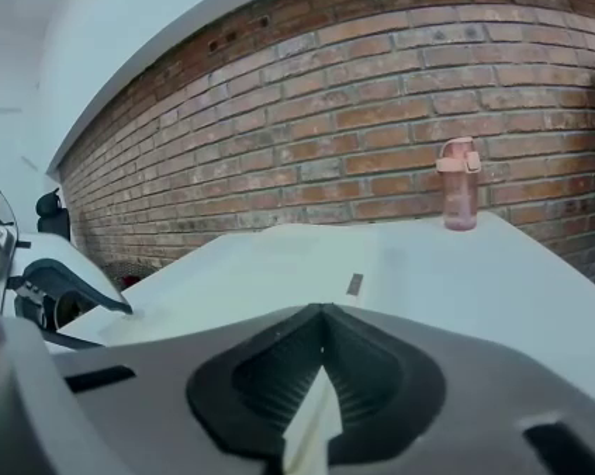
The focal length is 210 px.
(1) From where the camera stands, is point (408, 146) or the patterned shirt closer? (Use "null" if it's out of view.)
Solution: null
(2) How far back from the lens is the bottle? Give it in m. Number only. (Use "null" if it's out of view.)
Solution: 0.33
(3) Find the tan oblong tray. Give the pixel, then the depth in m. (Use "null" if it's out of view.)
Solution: null
